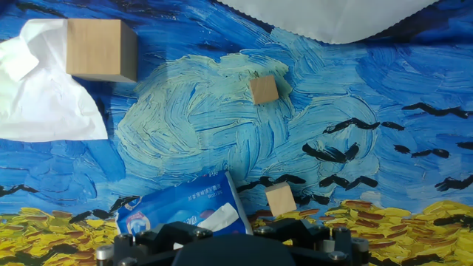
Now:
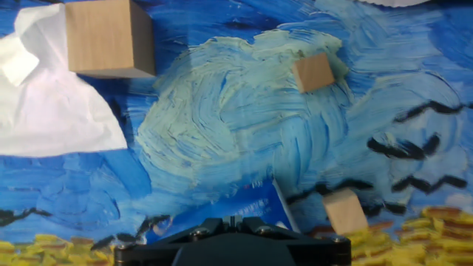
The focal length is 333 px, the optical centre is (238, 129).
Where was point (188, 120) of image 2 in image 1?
[161, 120]
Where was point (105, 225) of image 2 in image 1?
[83, 202]
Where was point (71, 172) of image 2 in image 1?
[57, 157]
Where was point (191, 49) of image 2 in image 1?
[168, 63]
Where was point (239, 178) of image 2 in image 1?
[200, 169]
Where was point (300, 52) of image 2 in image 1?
[256, 72]
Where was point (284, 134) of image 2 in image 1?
[238, 136]
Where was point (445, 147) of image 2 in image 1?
[362, 154]
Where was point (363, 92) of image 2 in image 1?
[302, 108]
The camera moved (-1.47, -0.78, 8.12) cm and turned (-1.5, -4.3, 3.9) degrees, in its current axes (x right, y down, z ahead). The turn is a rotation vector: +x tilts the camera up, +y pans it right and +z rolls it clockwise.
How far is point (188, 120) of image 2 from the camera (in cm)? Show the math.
Same point in image 1: (161, 120)
Lens distortion: small
Corrected for the turn = (161, 120) rotated by (1.5, 4.3, -3.9) degrees = (186, 116)
Shift in y = 116 − 120 = -4 px, too small to triangulate
Depth ≈ 34.5 cm
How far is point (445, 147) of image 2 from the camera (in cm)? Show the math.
Same point in image 1: (362, 154)
Lens distortion: small
Corrected for the turn = (362, 154) rotated by (1.5, 4.3, -3.9) degrees = (392, 136)
Shift in x = 392 − 445 = -53 px
Pixels from centre = 392 − 238 = 154 px
Depth = (focal length × move right − pixels from centre × move ahead) / shift = (333 × (-1.47) − 154 × 8.12) / (-53) = (-489.51 − 1250.48) / (-53) = -1739.99 / (-53) = 32.8 cm
